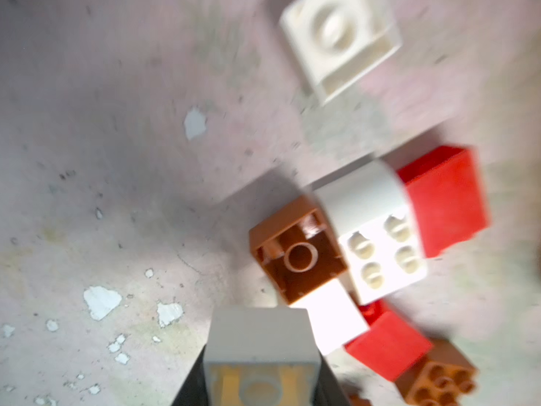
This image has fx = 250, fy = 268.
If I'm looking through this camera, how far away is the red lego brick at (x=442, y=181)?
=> 10.4cm
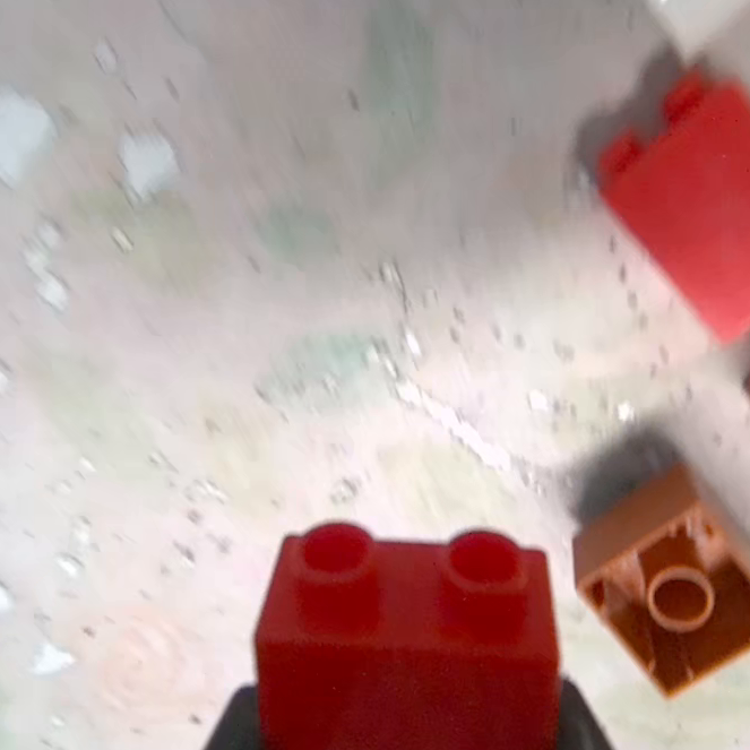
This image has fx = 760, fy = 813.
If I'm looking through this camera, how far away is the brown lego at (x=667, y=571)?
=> 15.3cm
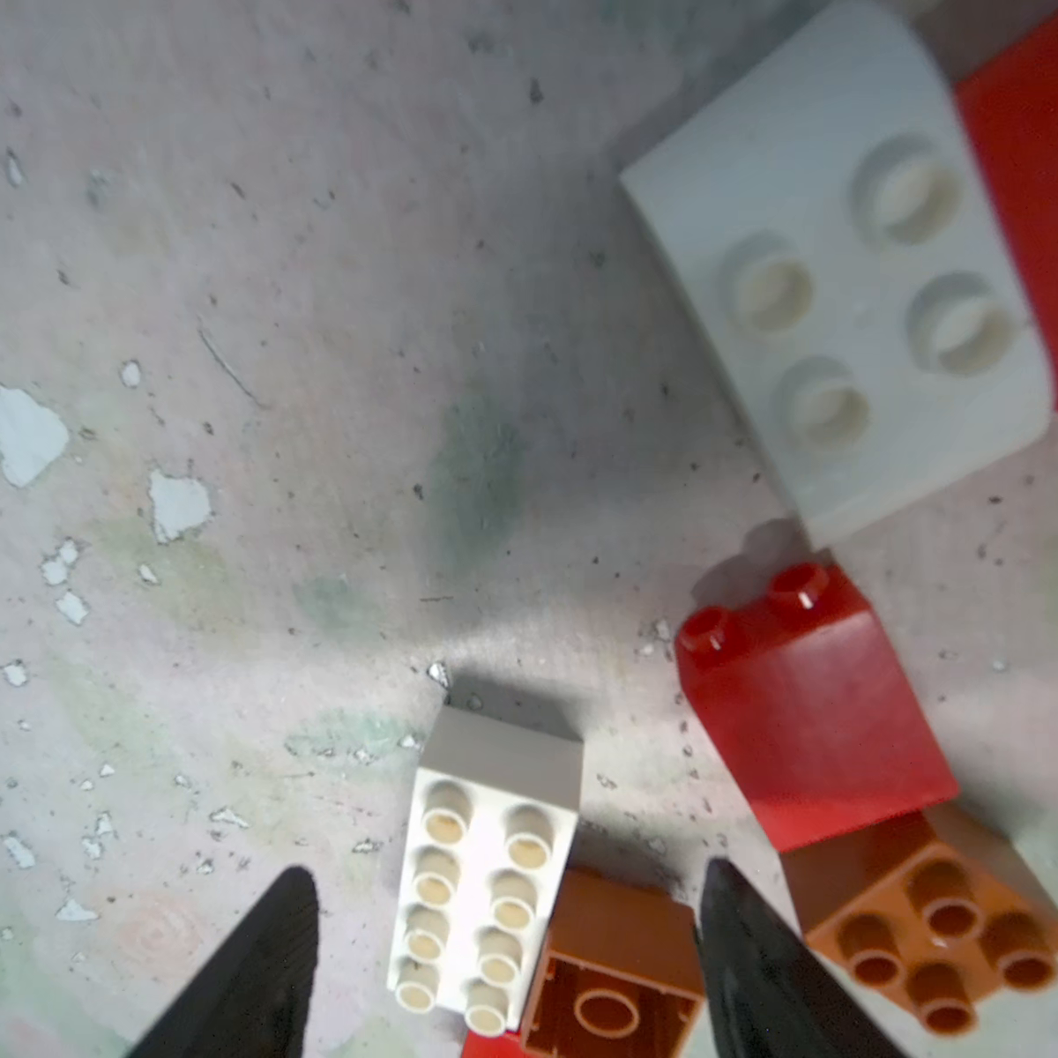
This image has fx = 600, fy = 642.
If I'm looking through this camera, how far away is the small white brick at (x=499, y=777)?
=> 11.3cm
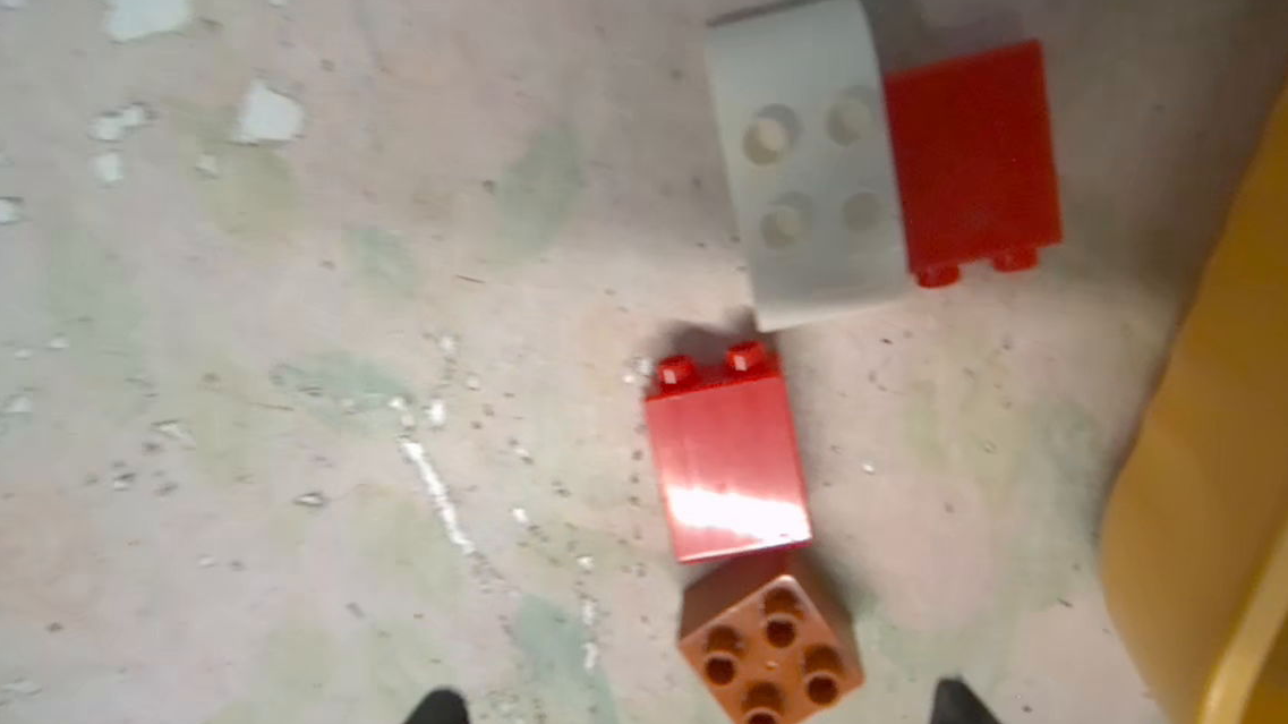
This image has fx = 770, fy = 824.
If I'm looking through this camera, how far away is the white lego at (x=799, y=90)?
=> 14.7cm
